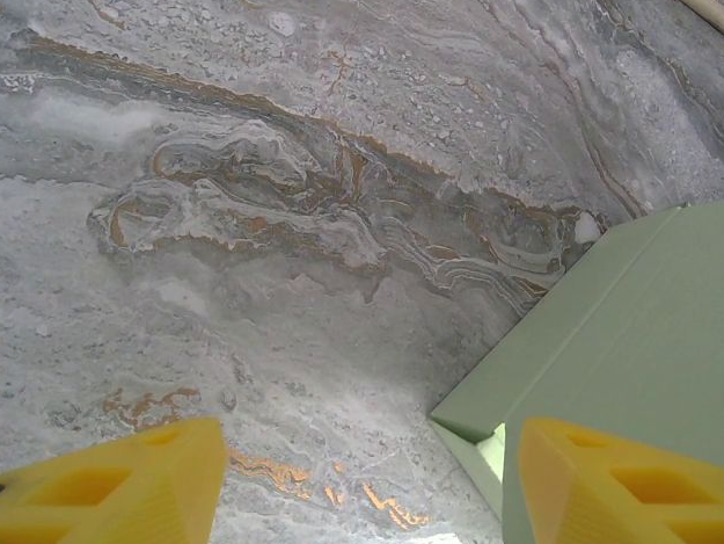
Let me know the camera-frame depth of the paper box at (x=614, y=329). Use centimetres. The paper box at (x=614, y=329) appears at a camera distance of 14.2 centimetres.
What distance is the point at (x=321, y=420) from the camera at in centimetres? The depth at the point at (x=321, y=420) is 16.6 centimetres.
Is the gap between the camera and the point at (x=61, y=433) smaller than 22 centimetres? Yes
